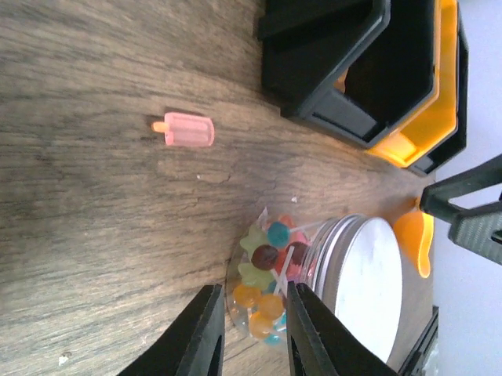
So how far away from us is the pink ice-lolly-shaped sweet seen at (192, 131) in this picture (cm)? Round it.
about 15cm
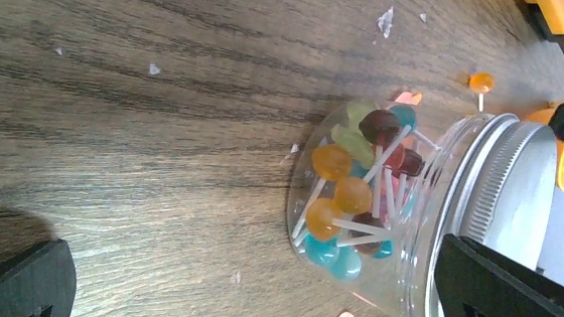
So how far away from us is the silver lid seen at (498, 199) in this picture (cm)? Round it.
about 11cm
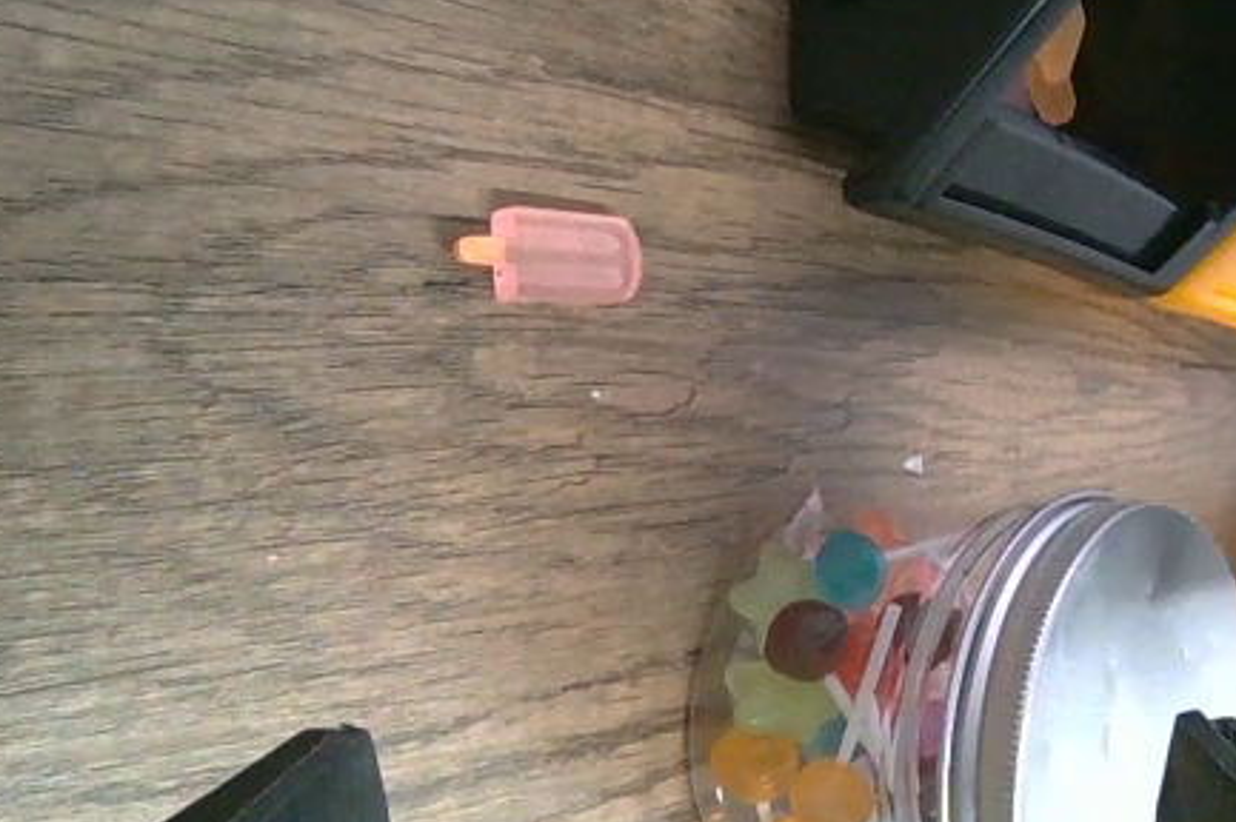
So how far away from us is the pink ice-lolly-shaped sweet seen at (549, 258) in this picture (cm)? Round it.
about 18cm
